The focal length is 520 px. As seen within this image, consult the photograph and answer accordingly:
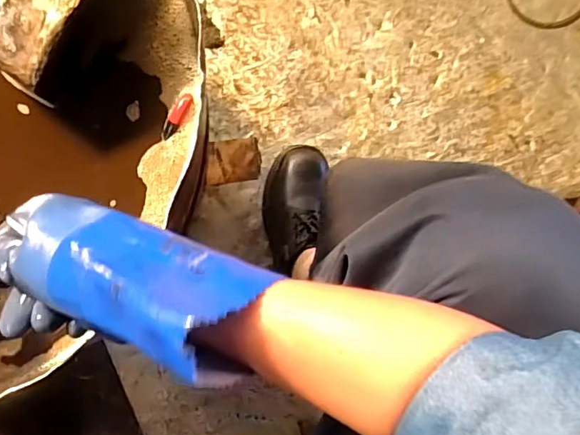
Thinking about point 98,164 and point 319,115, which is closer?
point 98,164

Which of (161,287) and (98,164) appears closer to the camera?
(161,287)

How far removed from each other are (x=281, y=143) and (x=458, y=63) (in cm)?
28.5

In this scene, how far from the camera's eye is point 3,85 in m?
0.444

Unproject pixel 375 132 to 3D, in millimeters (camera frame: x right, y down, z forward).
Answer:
(117, -118, 807)

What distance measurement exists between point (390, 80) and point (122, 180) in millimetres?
486

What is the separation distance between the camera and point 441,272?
31.0 cm

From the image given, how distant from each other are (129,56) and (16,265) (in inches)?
10.02

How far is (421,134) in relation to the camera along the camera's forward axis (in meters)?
0.813

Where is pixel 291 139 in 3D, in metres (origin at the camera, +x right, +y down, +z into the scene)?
(-0.003, -0.108, 0.772)

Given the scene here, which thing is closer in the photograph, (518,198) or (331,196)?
(518,198)

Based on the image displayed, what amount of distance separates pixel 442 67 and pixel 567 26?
0.190 m

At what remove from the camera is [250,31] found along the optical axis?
0.779 metres

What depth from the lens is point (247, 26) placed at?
30.69 inches

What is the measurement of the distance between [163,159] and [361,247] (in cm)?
20.5

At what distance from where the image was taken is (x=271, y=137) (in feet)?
2.508

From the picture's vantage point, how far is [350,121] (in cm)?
80.1

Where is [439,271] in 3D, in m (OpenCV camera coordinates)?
(0.083, 0.032, 0.311)

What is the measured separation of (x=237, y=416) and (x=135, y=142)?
17.53 inches

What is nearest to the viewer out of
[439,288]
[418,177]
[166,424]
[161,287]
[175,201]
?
[161,287]

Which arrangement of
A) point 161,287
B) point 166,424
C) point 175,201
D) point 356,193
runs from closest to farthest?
point 161,287
point 175,201
point 356,193
point 166,424

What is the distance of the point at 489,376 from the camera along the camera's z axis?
24.2cm

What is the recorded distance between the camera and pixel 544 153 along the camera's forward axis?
32.36 inches
